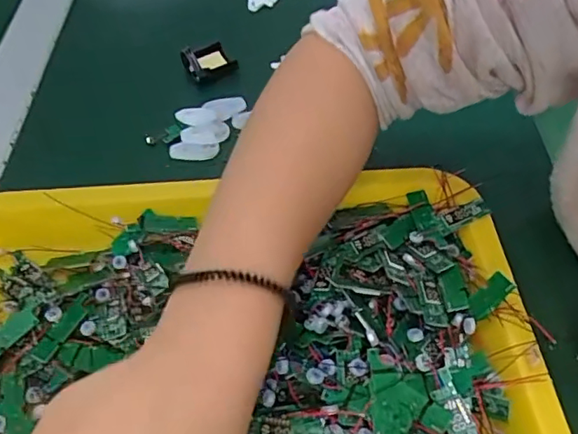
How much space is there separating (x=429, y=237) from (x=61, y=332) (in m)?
0.215

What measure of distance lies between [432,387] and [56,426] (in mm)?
169

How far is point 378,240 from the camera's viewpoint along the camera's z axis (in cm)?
32.3

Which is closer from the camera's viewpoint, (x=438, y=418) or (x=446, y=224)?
(x=438, y=418)

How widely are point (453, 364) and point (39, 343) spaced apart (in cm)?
22.1

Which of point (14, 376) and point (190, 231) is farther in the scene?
point (190, 231)

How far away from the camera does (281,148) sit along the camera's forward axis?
256 millimetres

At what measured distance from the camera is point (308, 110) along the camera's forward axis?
266 millimetres

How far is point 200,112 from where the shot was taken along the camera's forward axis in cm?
42.4

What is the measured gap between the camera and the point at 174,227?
0.341 metres

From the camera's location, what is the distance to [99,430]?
202 millimetres

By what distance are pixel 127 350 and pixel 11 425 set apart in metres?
0.064

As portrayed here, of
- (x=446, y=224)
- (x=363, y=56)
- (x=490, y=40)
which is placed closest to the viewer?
(x=490, y=40)

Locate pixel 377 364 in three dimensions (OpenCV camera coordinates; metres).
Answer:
(0.042, 0.069, 0.258)

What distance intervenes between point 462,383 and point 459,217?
10.1 centimetres

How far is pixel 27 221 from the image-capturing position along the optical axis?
1.130ft

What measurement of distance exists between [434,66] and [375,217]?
0.108 m

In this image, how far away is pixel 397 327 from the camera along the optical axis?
291 millimetres

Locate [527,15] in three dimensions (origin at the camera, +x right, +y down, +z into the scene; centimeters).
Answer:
(9.9, -8.3, 22.6)

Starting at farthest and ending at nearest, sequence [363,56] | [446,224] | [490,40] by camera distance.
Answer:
1. [446,224]
2. [363,56]
3. [490,40]

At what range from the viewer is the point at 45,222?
1.132 ft

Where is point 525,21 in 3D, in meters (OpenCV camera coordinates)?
(0.098, -0.081, 0.229)

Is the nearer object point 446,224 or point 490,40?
point 490,40
